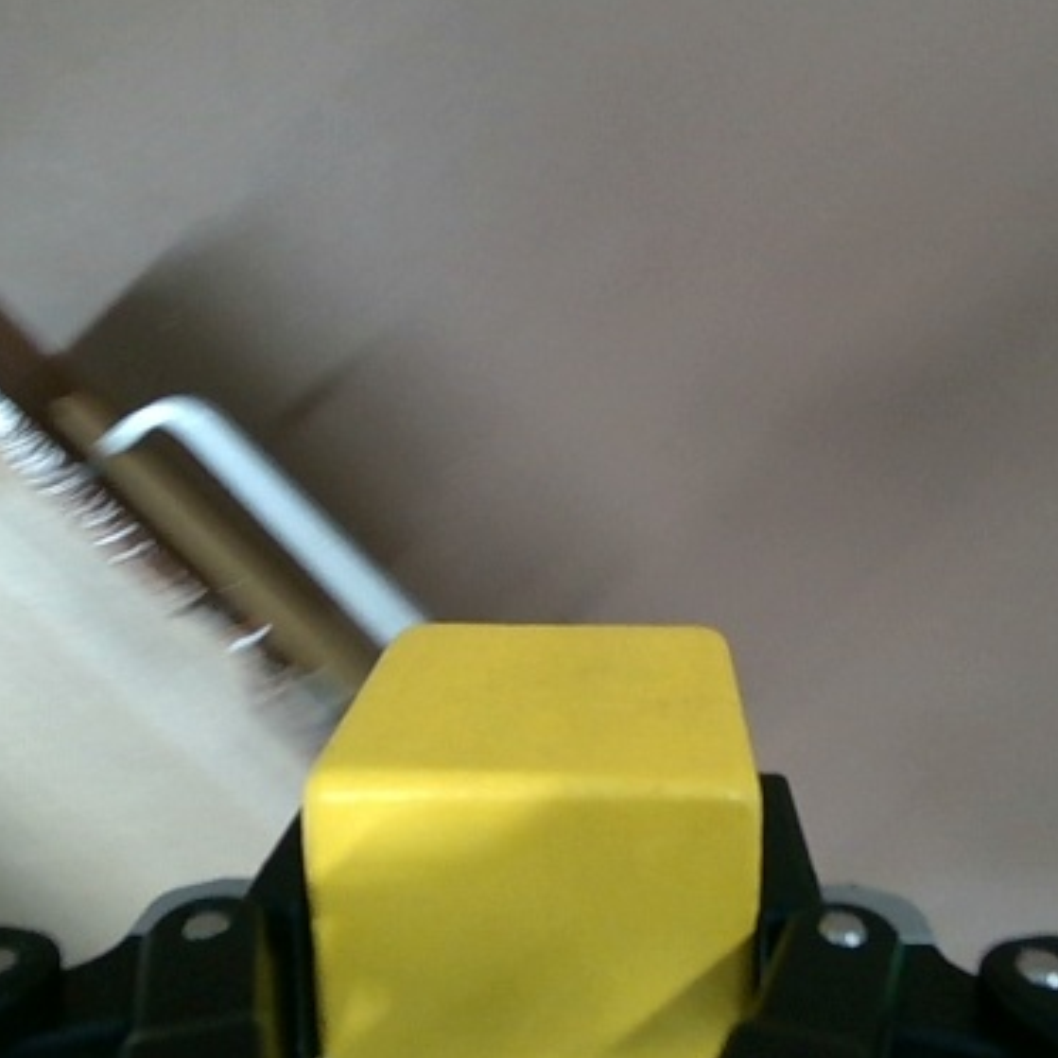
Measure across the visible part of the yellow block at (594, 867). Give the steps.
True size ≈ 5.0 cm
Opposite edges: (307, 867), (758, 867)
Size in pixels = 758 - 307 = 451 px
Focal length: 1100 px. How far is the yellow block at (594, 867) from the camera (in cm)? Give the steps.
Depth = focal length * true size / size in pixels = 1100 * 5.0 / 451 = 12.2 cm
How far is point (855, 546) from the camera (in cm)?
57.3
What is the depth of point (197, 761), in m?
0.442
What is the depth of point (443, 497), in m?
0.551
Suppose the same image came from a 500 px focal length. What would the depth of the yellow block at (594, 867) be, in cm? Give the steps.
Depth = focal length * true size / size in pixels = 500 * 5.0 / 451 = 5.5 cm
